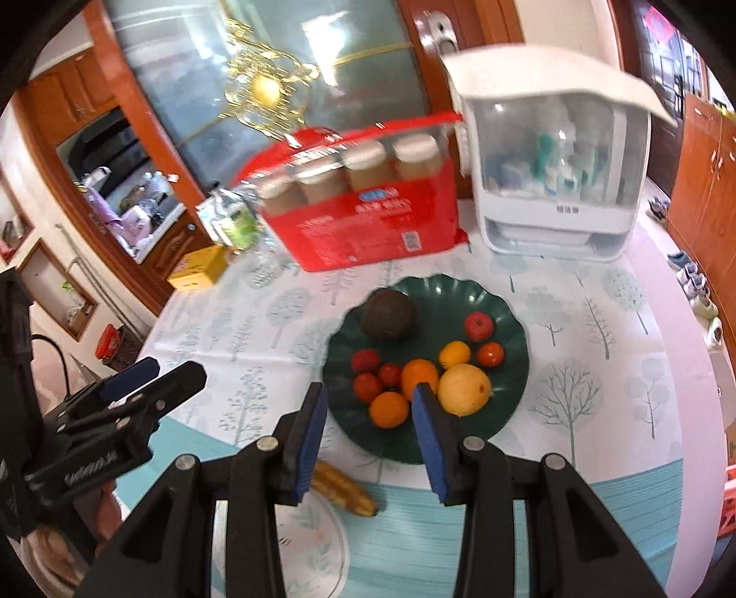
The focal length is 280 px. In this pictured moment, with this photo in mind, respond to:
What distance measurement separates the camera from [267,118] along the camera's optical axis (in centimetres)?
45.2

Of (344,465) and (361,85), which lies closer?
(344,465)

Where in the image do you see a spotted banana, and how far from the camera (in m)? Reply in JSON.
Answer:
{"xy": [343, 488], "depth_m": 0.239}

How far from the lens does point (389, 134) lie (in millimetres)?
296

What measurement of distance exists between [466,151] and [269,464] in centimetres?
48.9

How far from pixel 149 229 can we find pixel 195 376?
1608mm

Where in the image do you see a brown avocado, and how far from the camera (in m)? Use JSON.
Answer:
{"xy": [387, 315], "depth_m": 0.325}

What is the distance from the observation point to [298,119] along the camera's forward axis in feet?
1.50

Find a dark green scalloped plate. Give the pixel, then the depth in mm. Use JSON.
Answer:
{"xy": [437, 311], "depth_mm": 358}

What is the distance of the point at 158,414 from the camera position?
4.21 inches

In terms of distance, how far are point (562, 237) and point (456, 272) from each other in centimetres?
17.9

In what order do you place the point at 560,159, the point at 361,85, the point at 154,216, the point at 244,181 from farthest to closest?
the point at 154,216
the point at 361,85
the point at 244,181
the point at 560,159

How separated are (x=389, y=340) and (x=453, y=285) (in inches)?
4.44

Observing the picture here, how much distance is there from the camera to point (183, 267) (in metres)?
0.63

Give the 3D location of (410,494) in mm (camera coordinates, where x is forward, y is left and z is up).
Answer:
(244, -42, -182)

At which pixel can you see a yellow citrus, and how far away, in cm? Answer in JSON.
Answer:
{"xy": [463, 389], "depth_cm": 24.8}

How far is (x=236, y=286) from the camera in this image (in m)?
0.56

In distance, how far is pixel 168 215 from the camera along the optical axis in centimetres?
128.2

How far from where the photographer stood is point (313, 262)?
47.3 centimetres

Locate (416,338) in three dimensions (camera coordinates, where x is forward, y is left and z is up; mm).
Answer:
(347, -59, -28)

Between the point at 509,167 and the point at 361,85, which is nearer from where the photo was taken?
the point at 509,167
